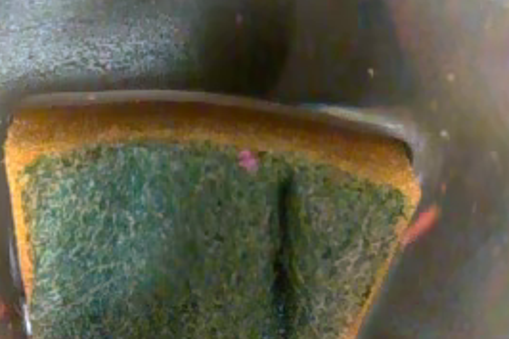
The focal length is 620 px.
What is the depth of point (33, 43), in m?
0.093
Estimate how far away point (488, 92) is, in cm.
9.3
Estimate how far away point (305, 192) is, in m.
0.078
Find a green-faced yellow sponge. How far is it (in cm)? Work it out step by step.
Pixel: (215, 209)
Edges: (29, 315), (362, 315)
Span in the image = 362 − 29 = 333 px
True span ≈ 4.4 cm
Distance from the camera = focal length × true span ÷ span in the image = 620 × 4.4 ÷ 333 = 8.2 cm
